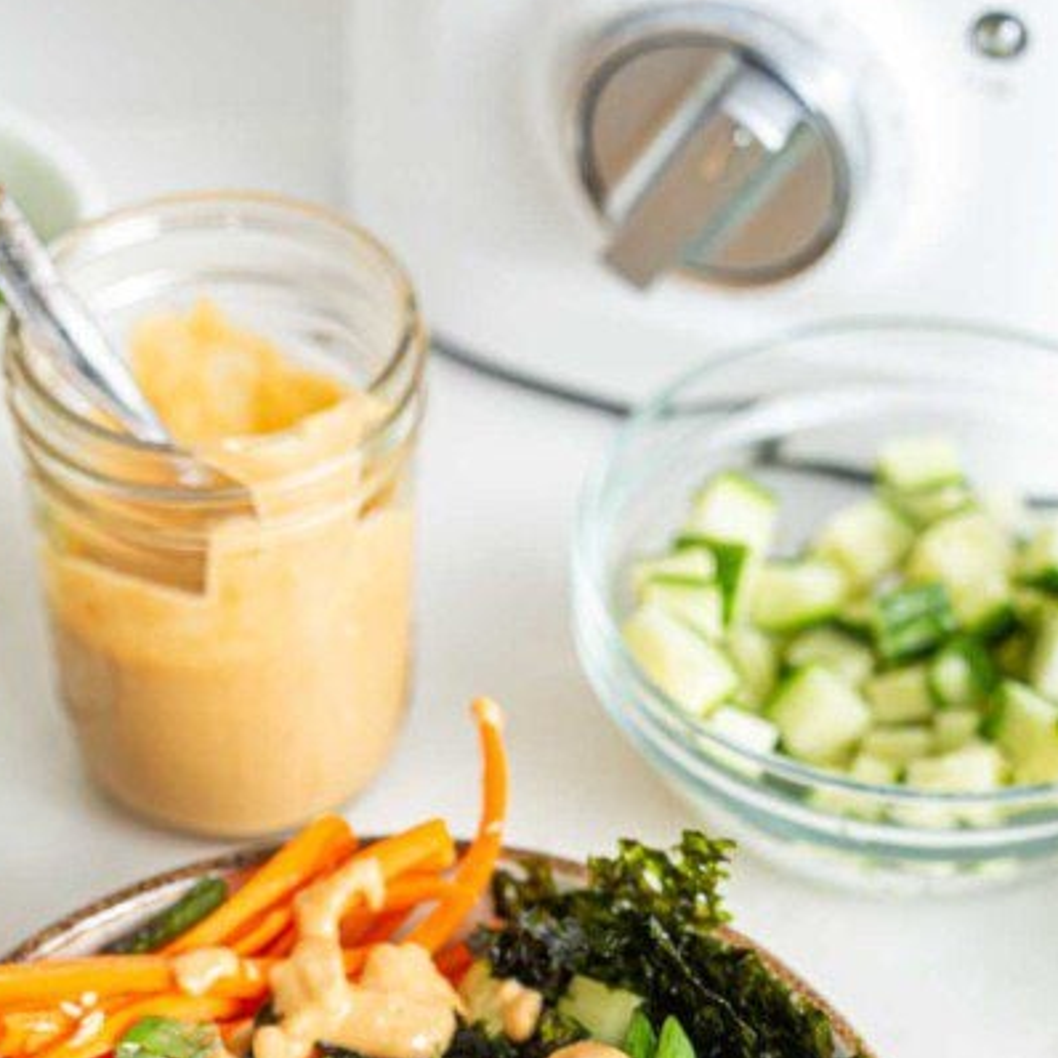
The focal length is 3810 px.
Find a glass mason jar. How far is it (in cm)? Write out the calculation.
Pixel: (235, 532)
Edge pixels: (224, 830), (240, 198)
Size in pixels = sqrt((240 - 224)**2 + (830 - 198)**2) = 632 px
Actual size ~ 11.1 cm
Distance from the camera = focal length * actual size / size in pixels = 3810 * 11.1 / 632 = 66.9 cm
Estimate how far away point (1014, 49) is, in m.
0.664
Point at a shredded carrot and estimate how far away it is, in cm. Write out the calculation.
Pixel: (479, 841)
Edge pixels: (442, 947), (498, 705)
Size in pixels = sqrt((498 - 442)**2 + (947 - 705)**2) = 248 px
Actual size ~ 4.1 cm
Distance from the camera = focal length * actual size / size in pixels = 3810 * 4.1 / 248 = 63.0 cm
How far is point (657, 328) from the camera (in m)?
0.737
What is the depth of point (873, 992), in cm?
68.1
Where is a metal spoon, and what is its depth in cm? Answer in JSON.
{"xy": [54, 309], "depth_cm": 64.2}
